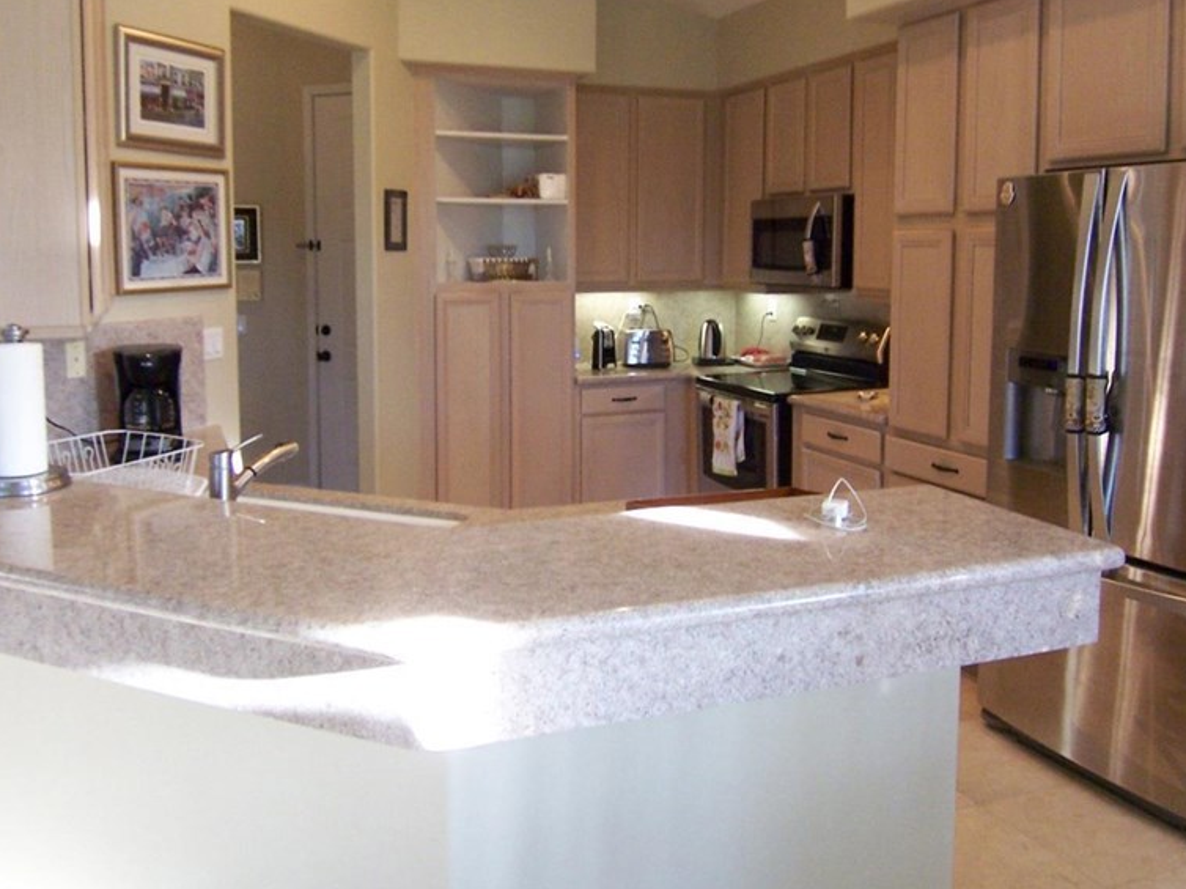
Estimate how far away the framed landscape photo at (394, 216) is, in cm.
482.8
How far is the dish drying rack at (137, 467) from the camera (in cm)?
270.6
